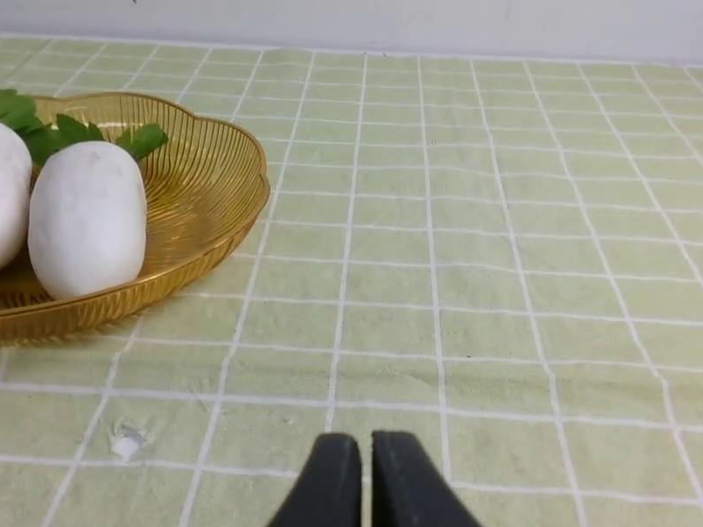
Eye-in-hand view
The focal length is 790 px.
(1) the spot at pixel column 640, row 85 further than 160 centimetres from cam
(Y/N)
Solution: N
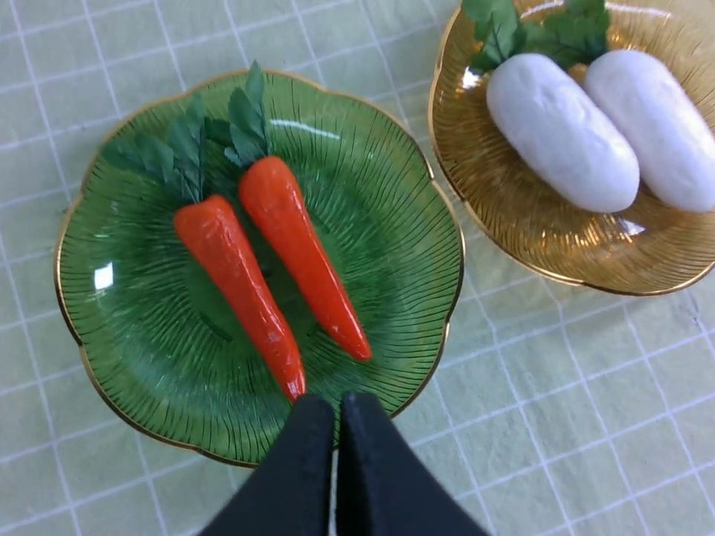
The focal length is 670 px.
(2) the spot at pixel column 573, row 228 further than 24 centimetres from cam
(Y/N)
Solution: Y
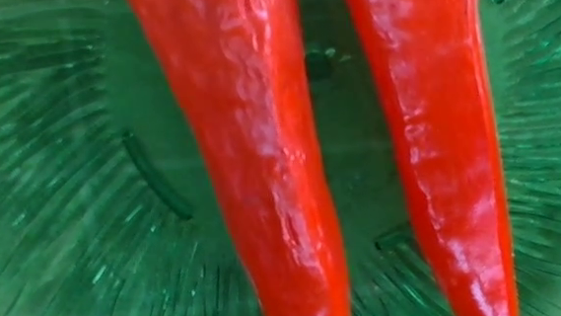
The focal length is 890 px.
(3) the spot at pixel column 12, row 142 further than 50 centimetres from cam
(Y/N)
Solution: N
